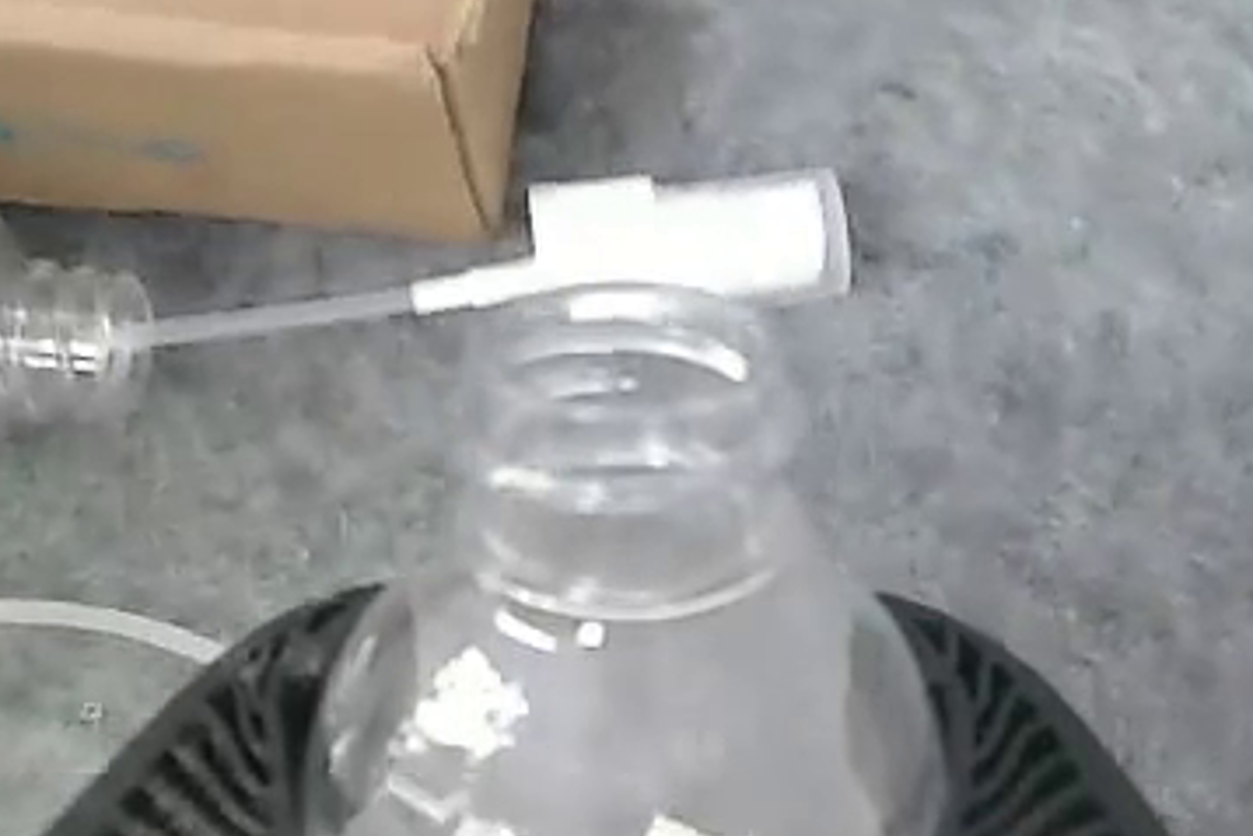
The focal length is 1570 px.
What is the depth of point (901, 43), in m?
0.238
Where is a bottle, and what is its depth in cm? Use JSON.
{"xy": [624, 757], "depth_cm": 10.9}
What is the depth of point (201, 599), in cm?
21.5
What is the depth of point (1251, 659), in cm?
21.2
